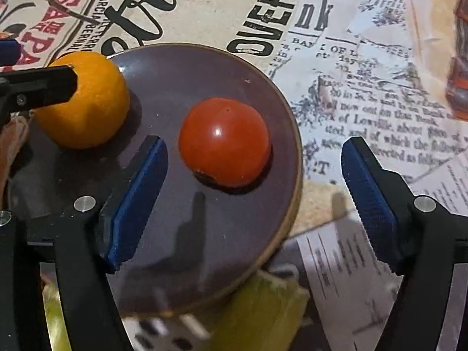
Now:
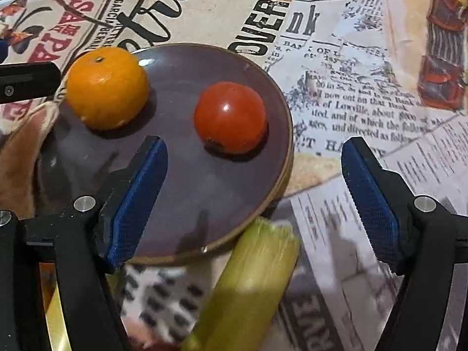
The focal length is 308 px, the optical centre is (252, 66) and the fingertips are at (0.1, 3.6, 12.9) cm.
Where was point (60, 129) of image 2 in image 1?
[34, 147]
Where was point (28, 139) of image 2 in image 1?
[0, 160]
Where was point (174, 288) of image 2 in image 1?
[157, 342]
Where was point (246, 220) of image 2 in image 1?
[243, 274]
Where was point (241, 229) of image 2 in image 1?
[236, 285]
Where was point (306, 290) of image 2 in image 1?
[312, 344]
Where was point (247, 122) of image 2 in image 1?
[245, 149]
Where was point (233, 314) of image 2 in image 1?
out of view
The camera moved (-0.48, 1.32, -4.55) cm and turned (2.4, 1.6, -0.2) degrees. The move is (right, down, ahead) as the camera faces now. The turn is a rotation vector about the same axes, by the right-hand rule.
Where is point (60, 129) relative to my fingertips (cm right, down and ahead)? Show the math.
In image 1: (34, 147)
Lens distortion: too large to triangulate
Depth ≈ 21.4 cm
Right of the camera ≈ -15.8 cm
Down from the camera ≈ 5.2 cm
Offset = (right, down, depth) - fingertips = (-15.8, 5.2, 21.4) - (0.1, 3.6, 12.9) = (-15.9, 1.6, 8.5) cm
If I closed now, would that point be between the fingertips? no
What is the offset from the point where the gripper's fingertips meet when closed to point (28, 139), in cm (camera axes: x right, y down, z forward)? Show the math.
In image 1: (0, 160)
Lens distortion: too large to triangulate
Depth ≈ 18.5 cm
Right of the camera ≈ -17.2 cm
Down from the camera ≈ 5.6 cm
Offset = (right, down, depth) - fingertips = (-17.2, 5.6, 18.5) - (0.1, 3.6, 12.9) = (-17.3, 2.0, 5.6) cm
If I closed now, would that point be between the fingertips? no
